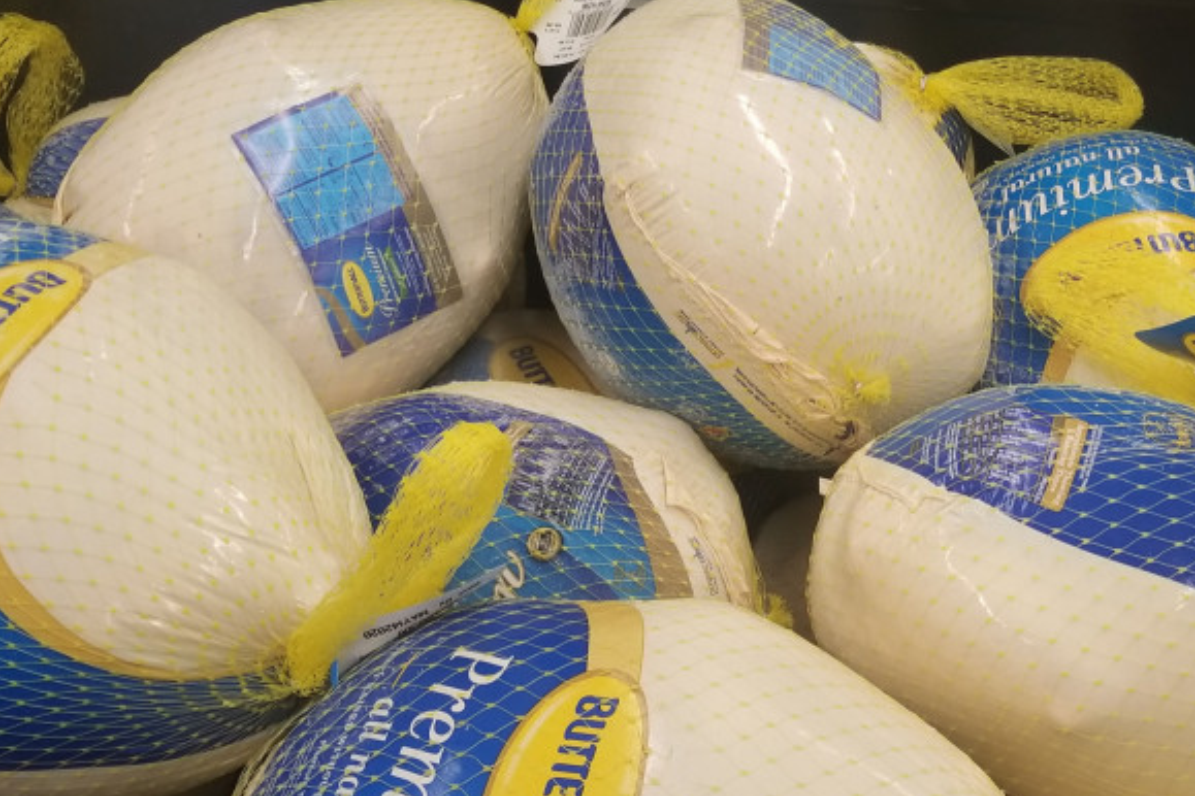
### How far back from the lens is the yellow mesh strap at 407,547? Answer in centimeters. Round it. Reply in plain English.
The range from the camera to the yellow mesh strap at 407,547 is 81 centimeters.

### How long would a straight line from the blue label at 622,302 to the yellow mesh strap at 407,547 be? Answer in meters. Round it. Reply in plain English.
The real-world distance between the blue label at 622,302 and the yellow mesh strap at 407,547 is approximately 0.22 meters.

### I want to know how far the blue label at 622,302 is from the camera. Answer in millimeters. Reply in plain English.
Measured from the camera, the blue label at 622,302 is 981 millimeters away.

